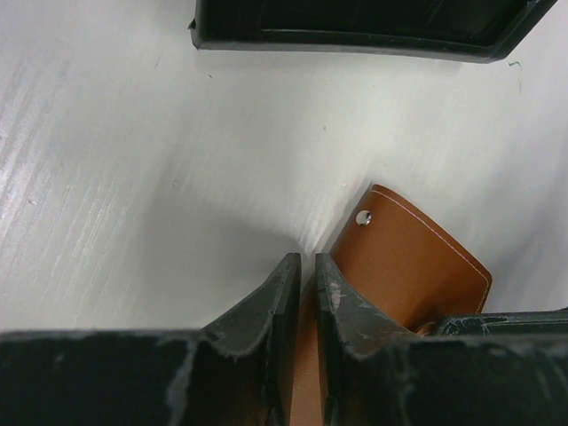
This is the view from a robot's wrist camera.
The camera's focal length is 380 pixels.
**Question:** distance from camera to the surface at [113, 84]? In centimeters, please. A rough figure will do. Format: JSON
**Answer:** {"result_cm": 12}

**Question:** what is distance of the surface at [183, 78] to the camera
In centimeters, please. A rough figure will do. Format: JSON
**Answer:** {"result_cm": 13}

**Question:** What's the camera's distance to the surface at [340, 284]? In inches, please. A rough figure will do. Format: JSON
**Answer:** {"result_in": 4}

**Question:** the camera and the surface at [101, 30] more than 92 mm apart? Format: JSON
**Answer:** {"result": true}

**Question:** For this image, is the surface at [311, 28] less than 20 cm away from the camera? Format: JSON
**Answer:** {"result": true}

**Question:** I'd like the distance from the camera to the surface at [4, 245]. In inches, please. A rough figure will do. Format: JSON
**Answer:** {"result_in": 4}

